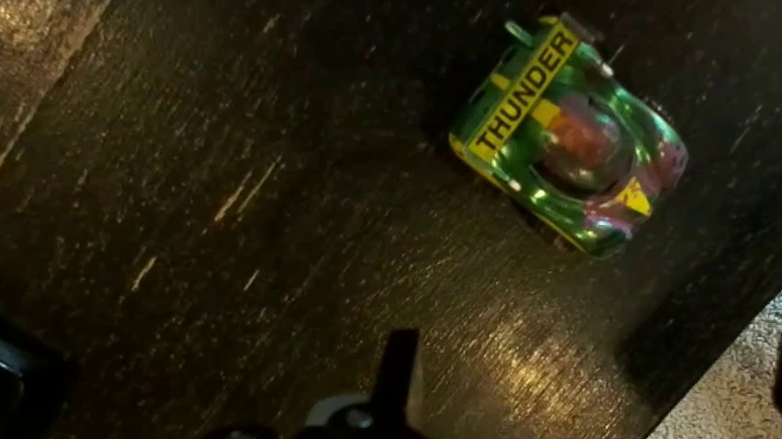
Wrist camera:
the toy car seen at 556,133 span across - 4.9 centimeters.
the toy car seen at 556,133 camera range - 20.3 centimeters.
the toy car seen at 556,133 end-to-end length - 7.1 centimeters.
